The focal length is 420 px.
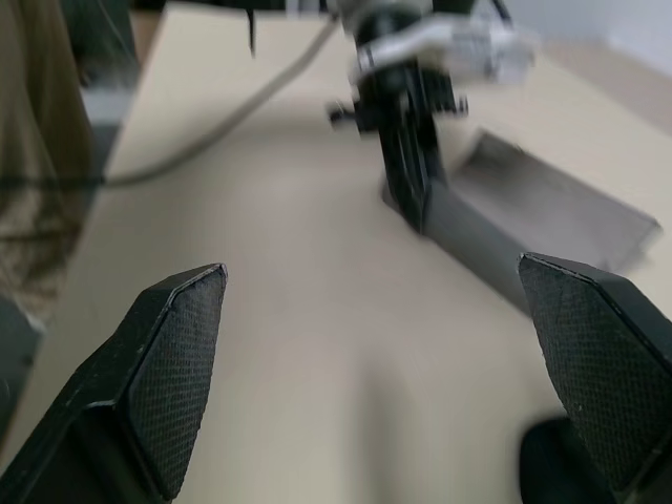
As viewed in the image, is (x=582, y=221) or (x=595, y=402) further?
(x=582, y=221)

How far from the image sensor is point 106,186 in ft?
0.96

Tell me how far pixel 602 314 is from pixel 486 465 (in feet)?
0.45

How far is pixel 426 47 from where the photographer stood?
8.96 inches

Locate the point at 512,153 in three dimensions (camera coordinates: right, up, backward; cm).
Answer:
(13.8, 7.4, -31.7)

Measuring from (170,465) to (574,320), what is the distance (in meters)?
0.08

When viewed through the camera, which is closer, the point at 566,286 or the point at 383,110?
the point at 566,286

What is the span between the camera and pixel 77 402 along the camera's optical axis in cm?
5.4

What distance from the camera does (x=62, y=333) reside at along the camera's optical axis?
0.680 ft

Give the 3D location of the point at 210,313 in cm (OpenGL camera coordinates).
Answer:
(-2.6, -1.3, -8.8)

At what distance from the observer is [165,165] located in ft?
1.03

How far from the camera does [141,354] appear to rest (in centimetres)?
6.0

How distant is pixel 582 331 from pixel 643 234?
255mm

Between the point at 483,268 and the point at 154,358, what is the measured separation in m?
0.24

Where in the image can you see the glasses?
(549,467)

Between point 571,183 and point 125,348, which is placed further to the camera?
point 571,183

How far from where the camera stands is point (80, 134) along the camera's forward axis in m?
0.93

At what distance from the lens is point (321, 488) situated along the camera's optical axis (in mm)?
163
